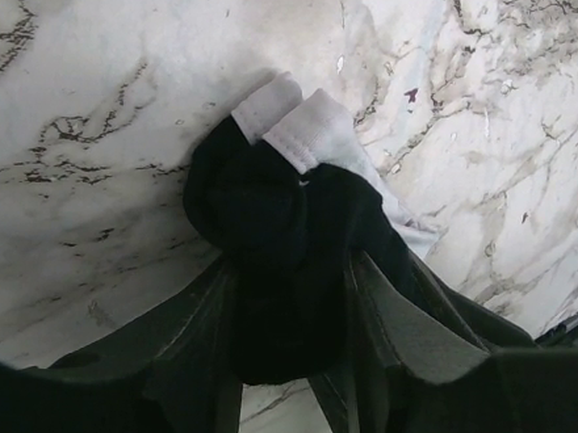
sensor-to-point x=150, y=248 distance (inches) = 5.5
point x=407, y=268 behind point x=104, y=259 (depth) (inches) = 1.2
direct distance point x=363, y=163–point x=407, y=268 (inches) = 1.4
